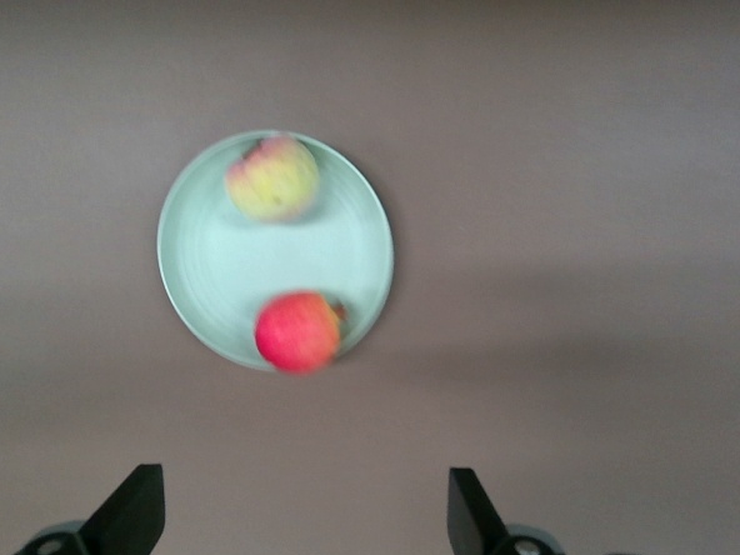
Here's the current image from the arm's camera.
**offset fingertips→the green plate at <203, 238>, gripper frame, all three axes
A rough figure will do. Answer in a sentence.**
From the current fingertip position, the green plate at <203, 238> is reached by moving 127 mm left, 86 mm up and 336 mm forward.

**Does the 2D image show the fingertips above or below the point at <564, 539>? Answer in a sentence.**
The fingertips appear above the point at <564, 539> in the 2D image.

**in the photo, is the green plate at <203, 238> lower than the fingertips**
No.

